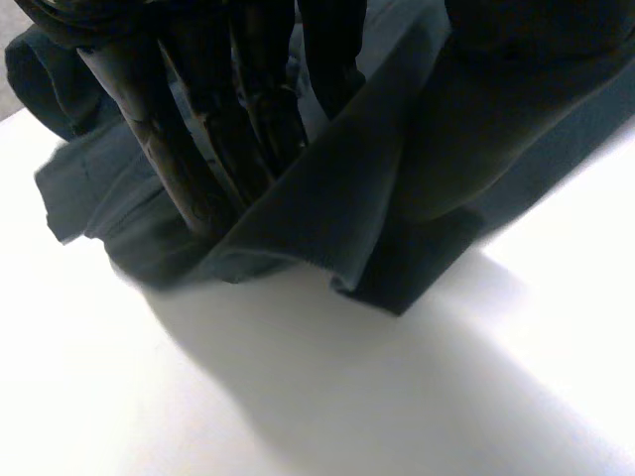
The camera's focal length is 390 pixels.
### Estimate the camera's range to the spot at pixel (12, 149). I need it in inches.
16.2 in

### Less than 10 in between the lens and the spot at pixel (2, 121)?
no

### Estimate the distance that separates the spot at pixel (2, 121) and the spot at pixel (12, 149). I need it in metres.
0.219 m

